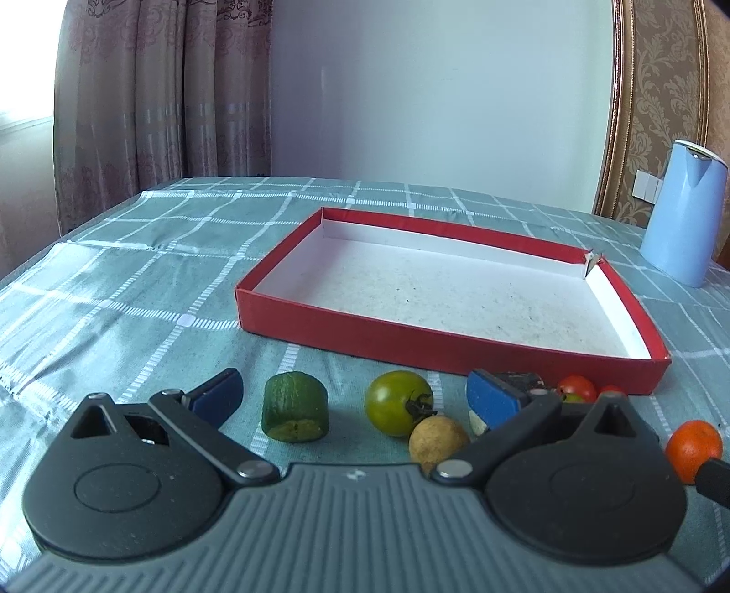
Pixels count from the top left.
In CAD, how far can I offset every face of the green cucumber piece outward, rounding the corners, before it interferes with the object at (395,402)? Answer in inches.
0.7
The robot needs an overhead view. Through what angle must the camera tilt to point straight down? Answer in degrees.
58
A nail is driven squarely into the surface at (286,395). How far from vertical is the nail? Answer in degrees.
10
